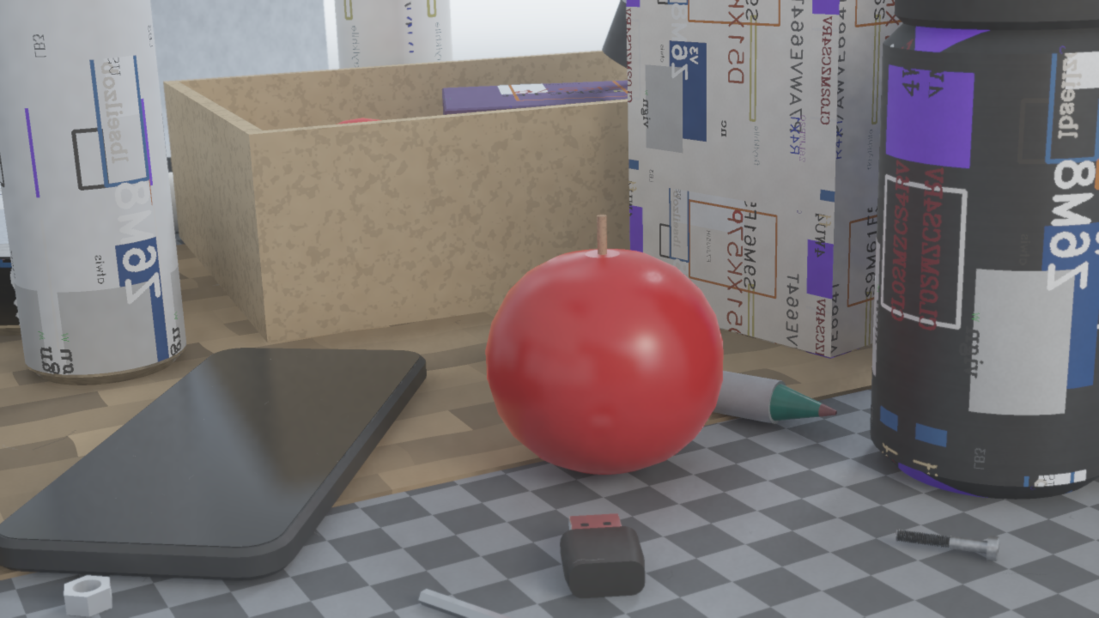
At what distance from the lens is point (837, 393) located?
0.43 meters

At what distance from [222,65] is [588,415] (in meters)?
5.36

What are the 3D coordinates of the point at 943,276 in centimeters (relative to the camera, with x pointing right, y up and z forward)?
(9.6, 0.8, 33.9)

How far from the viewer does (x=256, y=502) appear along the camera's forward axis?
13.40 inches

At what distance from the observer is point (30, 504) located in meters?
0.34

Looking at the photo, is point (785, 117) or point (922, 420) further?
point (785, 117)

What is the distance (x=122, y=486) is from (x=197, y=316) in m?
0.19

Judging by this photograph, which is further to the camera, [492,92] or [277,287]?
[492,92]

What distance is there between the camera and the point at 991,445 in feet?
1.12

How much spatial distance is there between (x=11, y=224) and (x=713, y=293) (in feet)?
0.78

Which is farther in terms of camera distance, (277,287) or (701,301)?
(277,287)

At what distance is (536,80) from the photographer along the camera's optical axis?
724 millimetres

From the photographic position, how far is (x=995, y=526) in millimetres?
336

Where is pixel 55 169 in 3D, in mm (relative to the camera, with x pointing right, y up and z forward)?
(-154, 44, 436)

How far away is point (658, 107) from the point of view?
49.9 centimetres

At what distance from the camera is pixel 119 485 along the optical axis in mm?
354

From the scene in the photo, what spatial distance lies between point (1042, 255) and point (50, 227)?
29.7 cm
